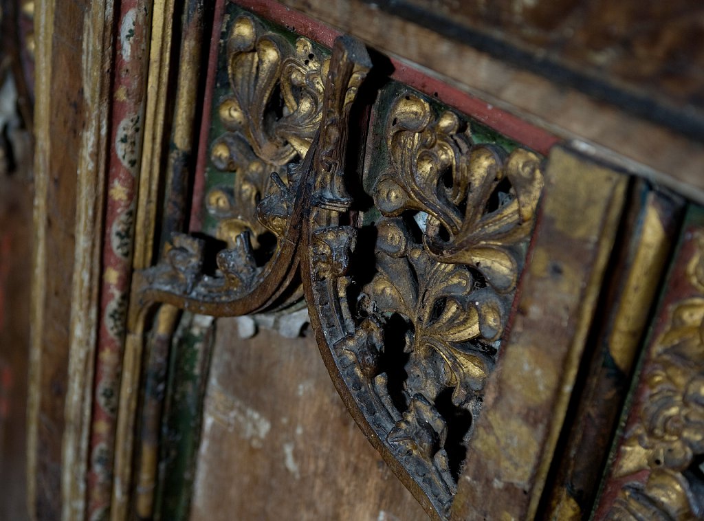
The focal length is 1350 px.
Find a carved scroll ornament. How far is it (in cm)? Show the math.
Location: (423, 291)
Opposite edges: (409, 488), (447, 111)
Size in pixels = √((447 − 409)² + (488 − 111)²) = 379 px
True size ≈ 22.0 cm
Distance = focal length × true size ÷ size in pixels = 1350 × 22.0 ÷ 379 = 78.4 cm
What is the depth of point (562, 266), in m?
0.69
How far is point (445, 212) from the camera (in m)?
0.75
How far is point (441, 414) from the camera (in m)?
0.78
